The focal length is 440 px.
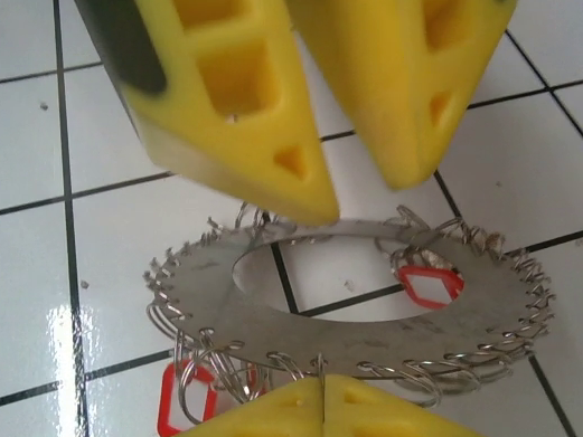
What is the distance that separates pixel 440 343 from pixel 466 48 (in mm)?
73

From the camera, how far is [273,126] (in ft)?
0.23

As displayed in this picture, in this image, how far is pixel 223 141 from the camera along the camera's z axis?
0.217 feet

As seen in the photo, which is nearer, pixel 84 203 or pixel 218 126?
pixel 218 126

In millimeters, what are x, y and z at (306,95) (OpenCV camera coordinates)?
(2, -19, 69)

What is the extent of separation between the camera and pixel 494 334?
0.381 feet

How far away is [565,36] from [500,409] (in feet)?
0.87

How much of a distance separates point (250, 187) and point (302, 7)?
5.6cm

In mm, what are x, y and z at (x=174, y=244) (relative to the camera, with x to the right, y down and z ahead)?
(-60, 13, 230)

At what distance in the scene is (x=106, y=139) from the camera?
0.27 meters

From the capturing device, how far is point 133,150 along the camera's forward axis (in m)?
0.26

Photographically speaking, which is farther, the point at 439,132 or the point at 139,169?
the point at 139,169

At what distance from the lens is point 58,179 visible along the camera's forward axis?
0.822ft

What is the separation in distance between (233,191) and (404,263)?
0.528 feet

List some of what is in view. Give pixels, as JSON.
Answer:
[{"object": "keyring", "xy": [293, 341]}]

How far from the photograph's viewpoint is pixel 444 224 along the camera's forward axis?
231 mm

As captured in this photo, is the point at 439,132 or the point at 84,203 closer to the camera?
the point at 439,132

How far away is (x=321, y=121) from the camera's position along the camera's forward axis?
0.27 meters
